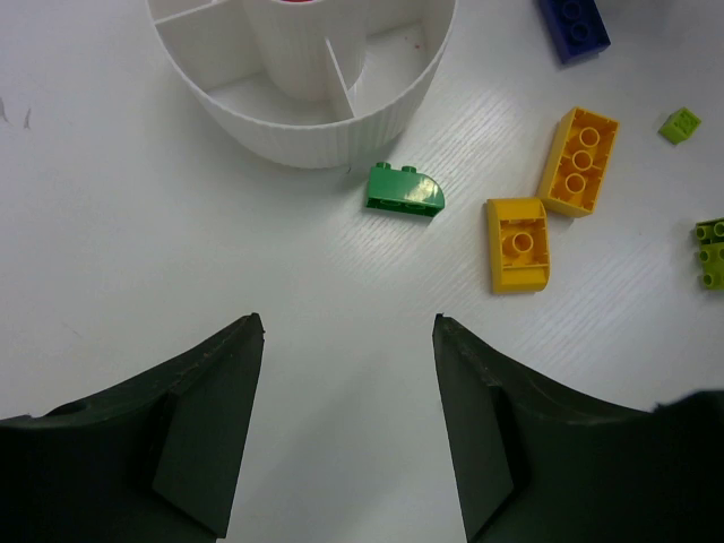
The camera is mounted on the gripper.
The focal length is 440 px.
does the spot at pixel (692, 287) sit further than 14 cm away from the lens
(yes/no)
Yes.

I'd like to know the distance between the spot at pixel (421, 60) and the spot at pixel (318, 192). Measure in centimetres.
10.7 cm.

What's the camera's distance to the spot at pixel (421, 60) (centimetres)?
28.1 cm.

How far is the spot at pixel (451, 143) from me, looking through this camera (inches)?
11.8 in.

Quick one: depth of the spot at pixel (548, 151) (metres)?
0.303 m.

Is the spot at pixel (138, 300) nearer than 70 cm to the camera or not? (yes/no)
Yes.

